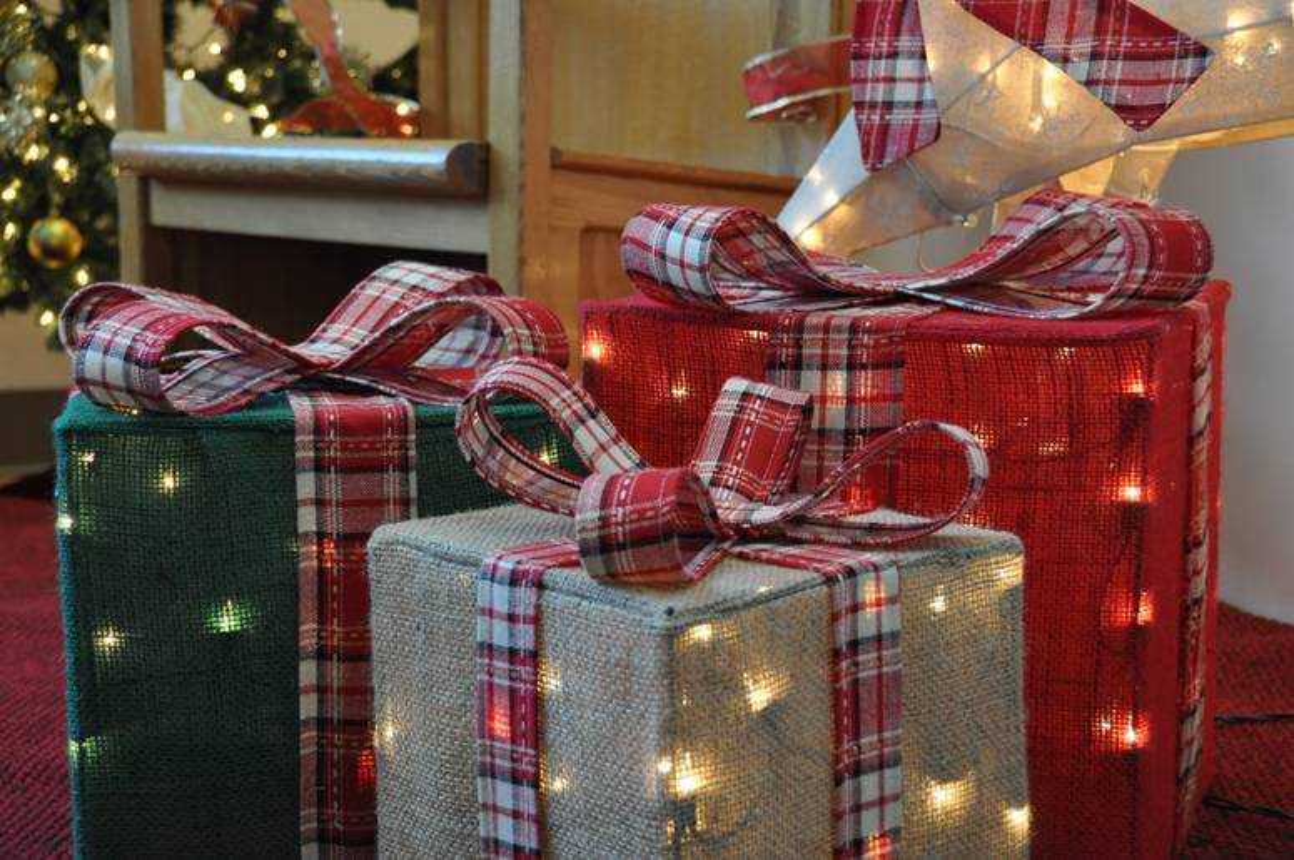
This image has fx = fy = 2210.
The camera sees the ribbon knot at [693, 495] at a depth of 80.4 centimeters.
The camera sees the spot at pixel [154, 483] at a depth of 92.1 centimeters.
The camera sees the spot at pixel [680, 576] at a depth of 78.4 centimeters.
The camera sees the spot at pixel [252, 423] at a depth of 93.1 centimeters.
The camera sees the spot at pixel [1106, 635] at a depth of 94.4 centimeters.
